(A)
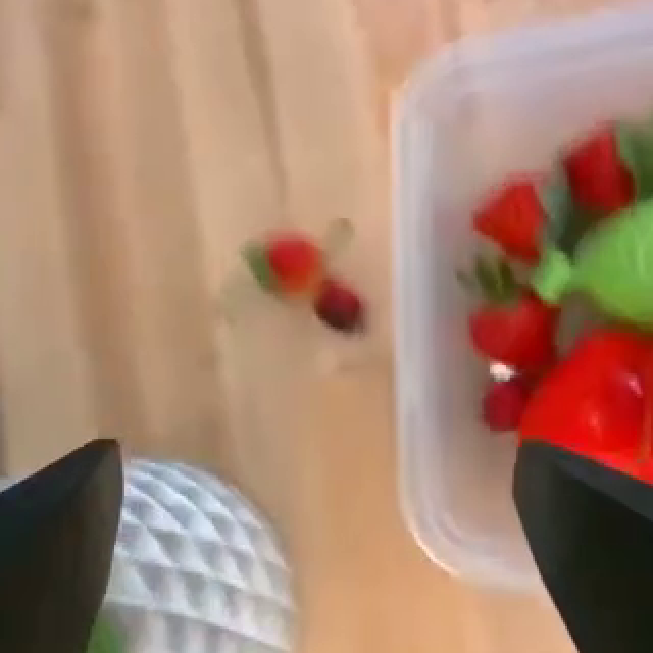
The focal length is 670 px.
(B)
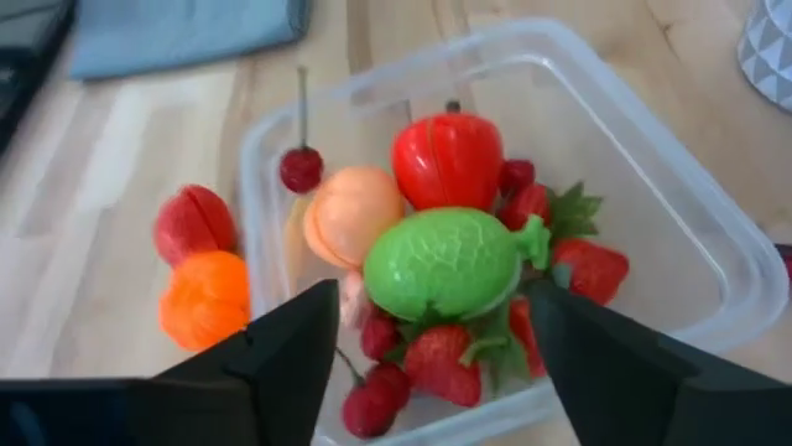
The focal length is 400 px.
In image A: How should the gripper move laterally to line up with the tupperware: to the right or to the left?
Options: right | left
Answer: right
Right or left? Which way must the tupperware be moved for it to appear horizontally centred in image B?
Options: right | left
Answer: left
